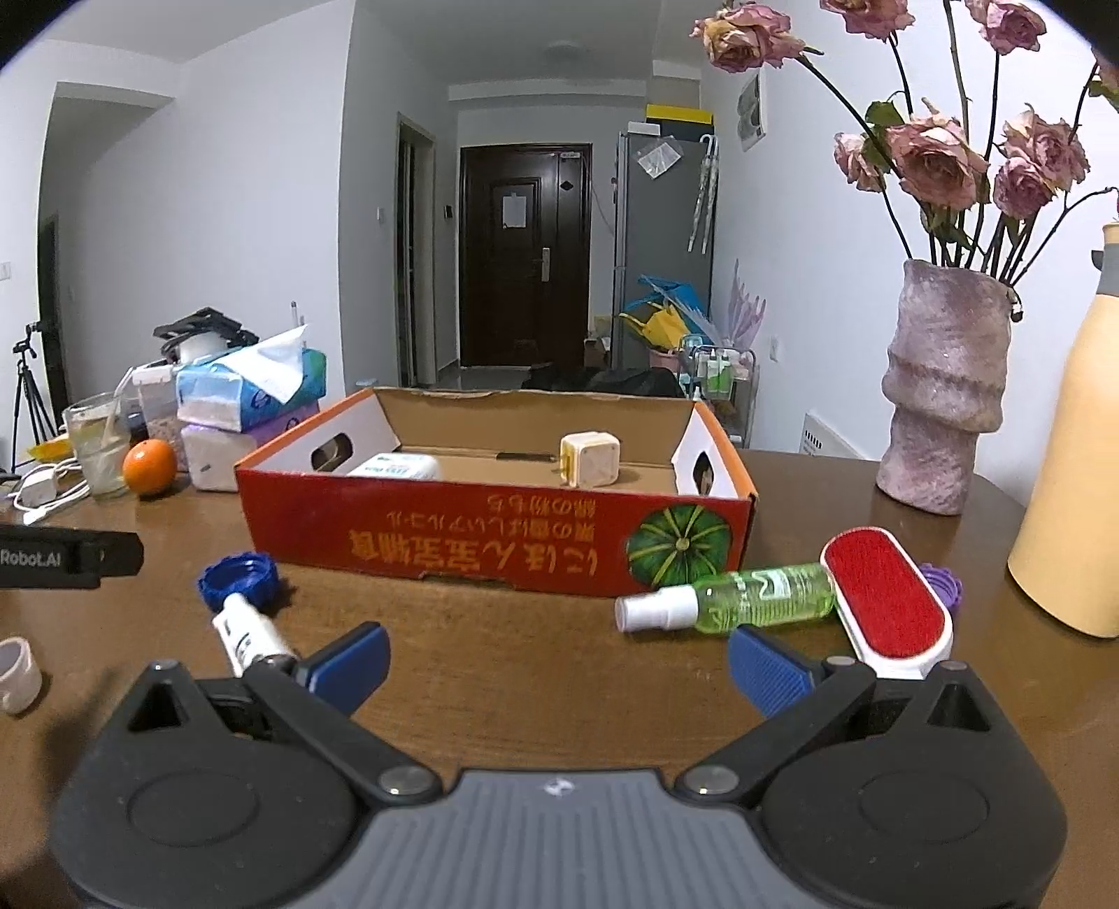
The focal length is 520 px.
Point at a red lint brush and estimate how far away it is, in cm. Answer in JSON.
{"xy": [885, 602], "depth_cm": 24.3}
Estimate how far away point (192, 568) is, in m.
0.314
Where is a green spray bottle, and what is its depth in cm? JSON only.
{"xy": [728, 598], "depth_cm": 26.3}
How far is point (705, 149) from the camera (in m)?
2.340
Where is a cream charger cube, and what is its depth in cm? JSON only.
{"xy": [589, 459], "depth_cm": 43.9}
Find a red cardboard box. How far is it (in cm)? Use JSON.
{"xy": [490, 542], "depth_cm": 29.7}
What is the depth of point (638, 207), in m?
2.546
